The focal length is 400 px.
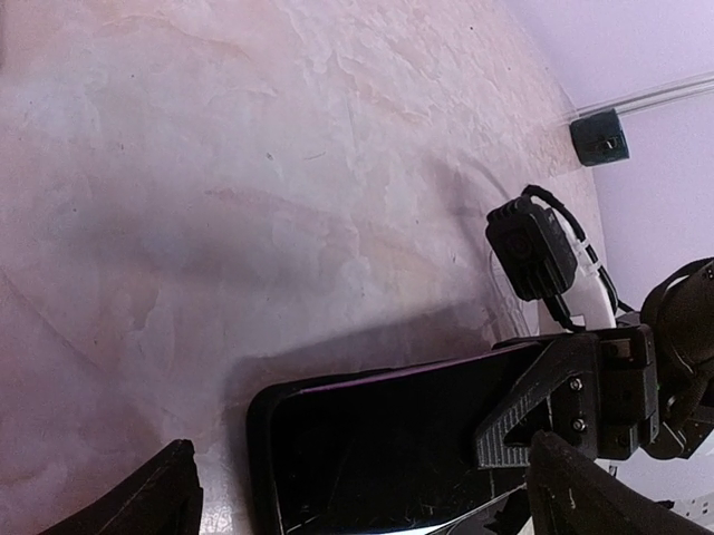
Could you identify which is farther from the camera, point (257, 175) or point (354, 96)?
point (354, 96)

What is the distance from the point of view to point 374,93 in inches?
7.72

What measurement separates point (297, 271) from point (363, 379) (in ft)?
0.152

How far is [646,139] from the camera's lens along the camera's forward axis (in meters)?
0.637

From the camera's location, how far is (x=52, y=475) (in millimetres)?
75

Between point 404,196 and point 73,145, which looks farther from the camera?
point 404,196

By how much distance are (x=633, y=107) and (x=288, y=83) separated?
82.8 centimetres

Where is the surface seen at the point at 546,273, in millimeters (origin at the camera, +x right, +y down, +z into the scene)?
(96, 3, 186)

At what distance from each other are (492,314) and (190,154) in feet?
0.678

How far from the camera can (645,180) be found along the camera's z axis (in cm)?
63.6

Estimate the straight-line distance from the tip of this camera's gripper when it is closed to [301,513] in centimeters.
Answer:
3.8

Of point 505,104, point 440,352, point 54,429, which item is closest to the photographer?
point 54,429

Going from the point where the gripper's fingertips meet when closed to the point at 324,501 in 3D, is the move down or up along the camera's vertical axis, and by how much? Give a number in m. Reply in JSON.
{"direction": "down", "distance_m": 0.026}

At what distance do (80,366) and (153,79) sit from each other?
0.312ft

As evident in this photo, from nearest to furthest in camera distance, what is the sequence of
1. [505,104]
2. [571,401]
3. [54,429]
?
[54,429] → [571,401] → [505,104]

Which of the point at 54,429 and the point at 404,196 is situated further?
the point at 404,196

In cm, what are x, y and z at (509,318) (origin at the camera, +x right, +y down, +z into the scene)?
(10.9, 3.6, 26.9)

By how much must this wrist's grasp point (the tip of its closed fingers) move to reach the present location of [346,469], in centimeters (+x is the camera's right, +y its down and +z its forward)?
(-0.5, 1.7, 2.6)

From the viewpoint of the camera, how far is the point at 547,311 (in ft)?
0.683

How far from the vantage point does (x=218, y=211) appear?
126mm

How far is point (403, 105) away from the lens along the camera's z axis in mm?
213

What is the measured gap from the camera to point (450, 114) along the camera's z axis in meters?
0.252

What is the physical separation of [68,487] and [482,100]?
0.353 metres

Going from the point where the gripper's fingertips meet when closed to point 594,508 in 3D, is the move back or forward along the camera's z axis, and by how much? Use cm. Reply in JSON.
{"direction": "back", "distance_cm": 3.5}

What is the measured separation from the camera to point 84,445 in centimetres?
8.3

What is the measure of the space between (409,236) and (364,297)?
47 millimetres

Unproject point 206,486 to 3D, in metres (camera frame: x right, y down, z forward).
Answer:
(-0.048, 0.070, 0.107)
